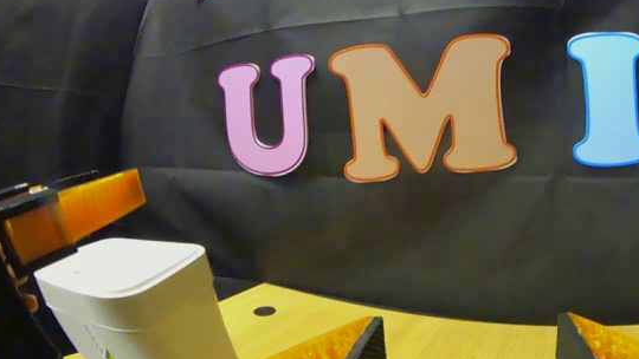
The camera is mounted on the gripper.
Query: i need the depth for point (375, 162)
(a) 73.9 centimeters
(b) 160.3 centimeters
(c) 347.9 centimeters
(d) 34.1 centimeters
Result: a
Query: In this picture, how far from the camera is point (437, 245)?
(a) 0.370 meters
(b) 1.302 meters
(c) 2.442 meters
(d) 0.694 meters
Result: d
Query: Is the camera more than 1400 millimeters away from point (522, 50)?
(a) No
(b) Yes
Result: a
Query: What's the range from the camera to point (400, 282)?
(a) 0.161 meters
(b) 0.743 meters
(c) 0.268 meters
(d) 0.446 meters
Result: b
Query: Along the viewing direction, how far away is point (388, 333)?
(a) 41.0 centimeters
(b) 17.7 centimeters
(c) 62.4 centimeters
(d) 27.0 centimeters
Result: c
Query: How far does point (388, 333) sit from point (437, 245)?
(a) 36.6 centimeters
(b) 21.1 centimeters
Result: b
